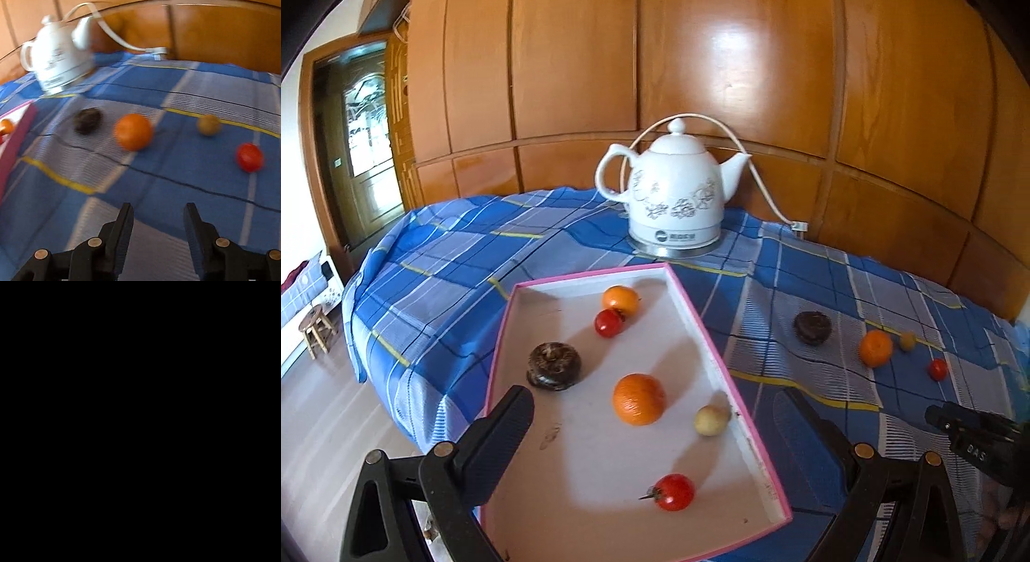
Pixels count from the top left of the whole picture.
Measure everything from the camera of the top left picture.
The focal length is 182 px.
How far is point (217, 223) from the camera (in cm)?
13.8
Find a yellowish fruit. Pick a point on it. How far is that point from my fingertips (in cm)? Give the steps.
Where the fingertips would meet: at (159, 209), depth ≈ 12.9 cm
Yellowish fruit: at (208, 125), depth ≈ 19.6 cm
Ahead = object depth - fingertip depth = 19.6 - 12.9 = 6.7 cm
Right of the fingertips ≈ 5.5 cm
Down from the fingertips ≈ -7.5 cm
Distance = sqrt(ahead^2 + right^2 + down^2) = sqrt(6.7^2 + 5.5^2 + (-7.5)^2) = 11.5 cm
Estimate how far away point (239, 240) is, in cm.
12.5
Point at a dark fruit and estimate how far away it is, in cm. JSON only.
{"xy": [88, 120], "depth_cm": 21.7}
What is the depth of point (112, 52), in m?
0.466
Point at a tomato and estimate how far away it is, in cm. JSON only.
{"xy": [249, 157], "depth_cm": 15.9}
